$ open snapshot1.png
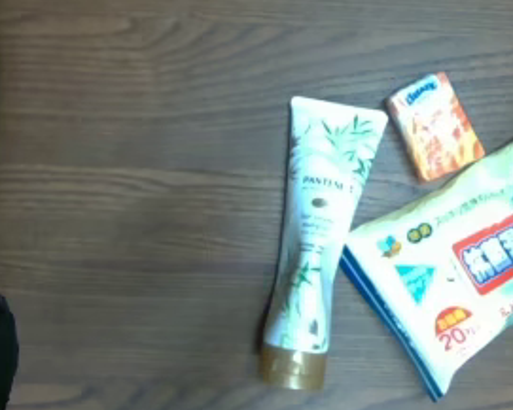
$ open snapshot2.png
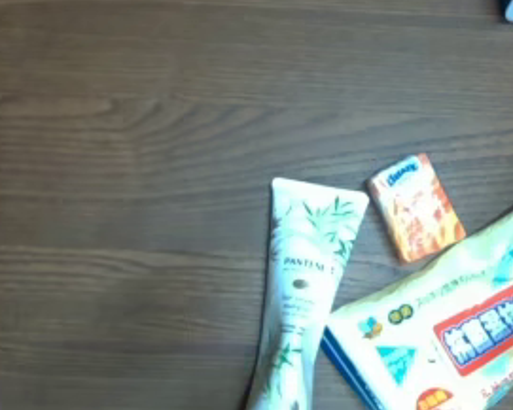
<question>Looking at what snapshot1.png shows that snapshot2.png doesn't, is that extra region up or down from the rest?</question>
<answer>Down.</answer>
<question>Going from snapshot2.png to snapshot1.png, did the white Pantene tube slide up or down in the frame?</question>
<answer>Up.</answer>
